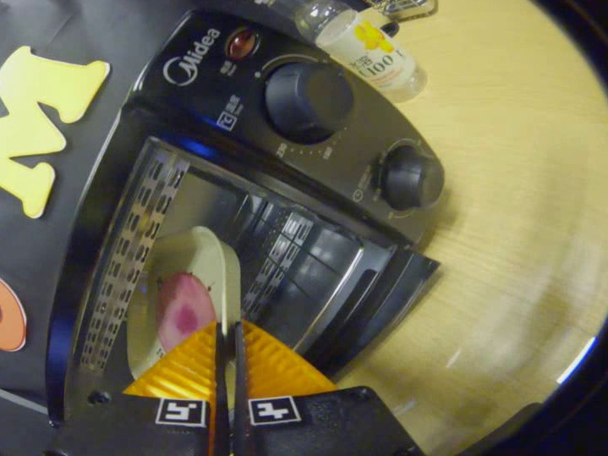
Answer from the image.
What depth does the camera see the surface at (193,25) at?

7.0 cm

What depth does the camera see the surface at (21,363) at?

28.5 cm

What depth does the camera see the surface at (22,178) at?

27.6 cm

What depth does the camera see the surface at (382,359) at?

17.3 cm

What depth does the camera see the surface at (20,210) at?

28.7 cm

